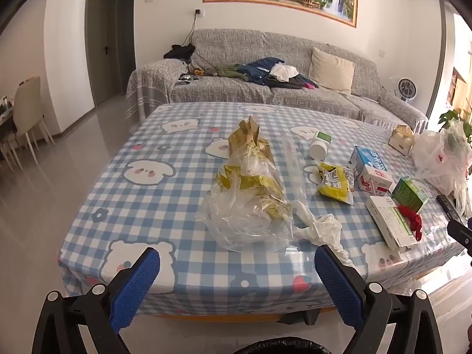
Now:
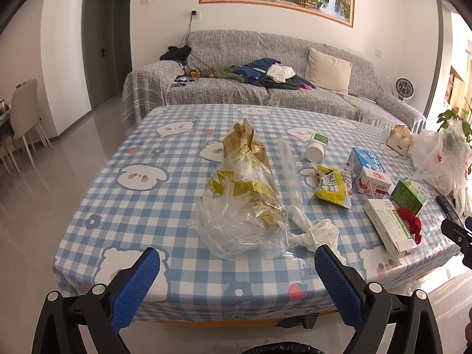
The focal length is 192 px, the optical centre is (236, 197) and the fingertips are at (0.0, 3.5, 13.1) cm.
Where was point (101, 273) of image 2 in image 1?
[108, 265]
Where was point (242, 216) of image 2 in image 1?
[249, 209]
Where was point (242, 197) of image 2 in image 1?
[249, 190]
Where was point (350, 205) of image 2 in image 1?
[352, 202]
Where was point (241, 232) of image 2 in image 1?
[247, 224]
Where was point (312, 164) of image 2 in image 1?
[315, 162]
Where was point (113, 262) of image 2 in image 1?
[120, 254]
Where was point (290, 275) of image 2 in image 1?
[294, 268]
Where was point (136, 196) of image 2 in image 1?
[143, 190]
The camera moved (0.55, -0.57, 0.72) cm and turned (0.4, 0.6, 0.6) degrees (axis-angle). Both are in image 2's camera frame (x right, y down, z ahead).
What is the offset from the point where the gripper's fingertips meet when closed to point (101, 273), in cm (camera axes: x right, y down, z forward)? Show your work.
Match in image 1: (108, 265)
Lens distortion: too large to triangulate
Depth ≈ 17.8 cm
Right of the camera ≈ -16.5 cm
Down from the camera ≈ 9.4 cm
Offset = (right, down, depth) - fingertips = (-16.5, 9.4, 17.8) - (0.0, 3.5, 13.1) = (-16.5, 5.9, 4.7) cm
Between the fingers? no
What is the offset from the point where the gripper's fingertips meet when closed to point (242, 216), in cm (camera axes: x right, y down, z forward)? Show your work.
Match in image 1: (249, 209)
Lens distortion: small
With the camera's turn undone = (249, 209) rotated by (-0.4, -0.6, -0.6) degrees = (247, 210)
Parallax in y = 210 - 216 = -6 px, too small to triangulate
Depth ≈ 20.0 cm
Right of the camera = (x - centre x) * depth / focal length = (242 - 236) * 20.0 / 192 = 0.6 cm
Down from the camera = (y - centre y) * depth / focal length = (216 - 197) * 20.0 / 192 = 2.0 cm
Offset = (right, down, depth) - fingertips = (0.6, 2.0, 20.0) - (0.0, 3.5, 13.1) = (0.6, -1.5, 6.9) cm
Between the fingers? no
